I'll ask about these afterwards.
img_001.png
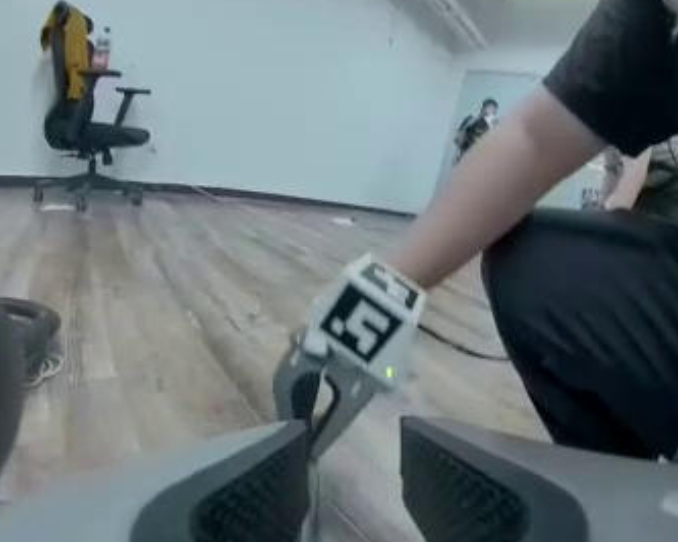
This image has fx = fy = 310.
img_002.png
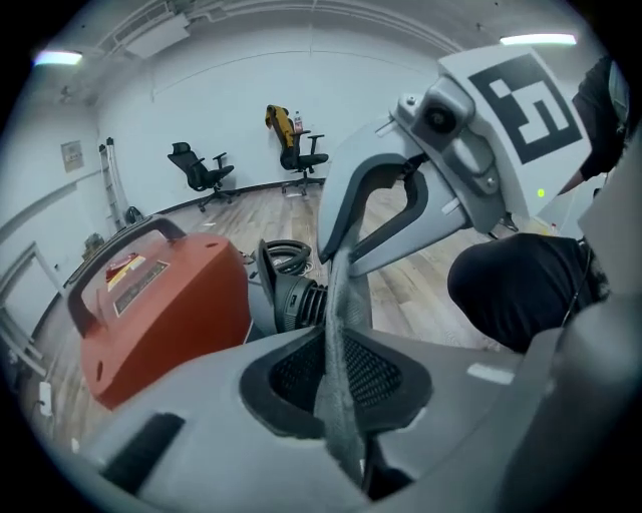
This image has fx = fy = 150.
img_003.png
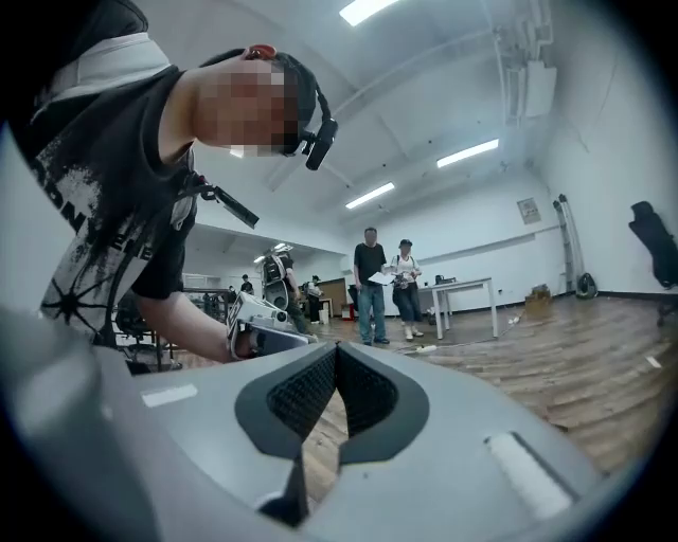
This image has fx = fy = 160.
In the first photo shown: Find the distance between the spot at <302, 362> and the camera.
About 0.28 m

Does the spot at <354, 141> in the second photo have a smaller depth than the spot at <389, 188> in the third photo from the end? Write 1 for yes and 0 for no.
1

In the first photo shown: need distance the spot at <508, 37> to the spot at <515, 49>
About 0.23 m

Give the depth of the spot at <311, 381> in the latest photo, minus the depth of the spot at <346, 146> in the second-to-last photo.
-0.04 m

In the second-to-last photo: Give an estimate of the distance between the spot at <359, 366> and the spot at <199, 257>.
About 0.15 m

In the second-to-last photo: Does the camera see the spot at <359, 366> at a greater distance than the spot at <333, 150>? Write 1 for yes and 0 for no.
0

